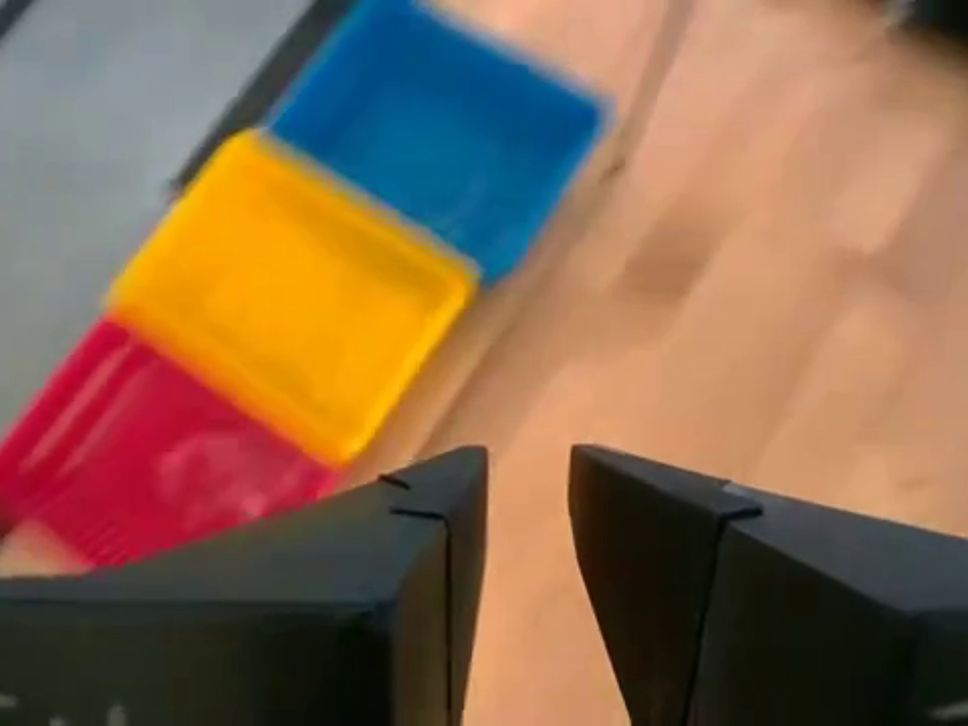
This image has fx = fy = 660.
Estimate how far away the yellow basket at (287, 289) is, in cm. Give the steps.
Physical span: about 16.0 cm
Edge pixels: (174, 208), (414, 376)
Span in the image = sqrt((414 - 174)^2 + (376 - 208)^2) = 293 px
Distance from the camera = focal length * physical span / span in the image = 660 * 16.0 / 293 = 36.0 cm
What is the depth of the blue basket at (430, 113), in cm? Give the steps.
Physical span: about 16.3 cm
Edge pixels: (330, 42), (557, 202)
Span in the image = sqrt((557 - 330)^2 + (202 - 42)^2) = 278 px
Distance from the camera = focal length * physical span / span in the image = 660 * 16.3 / 278 = 38.7 cm
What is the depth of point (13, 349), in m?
1.355
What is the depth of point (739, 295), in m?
0.450
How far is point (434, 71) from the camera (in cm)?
40.7
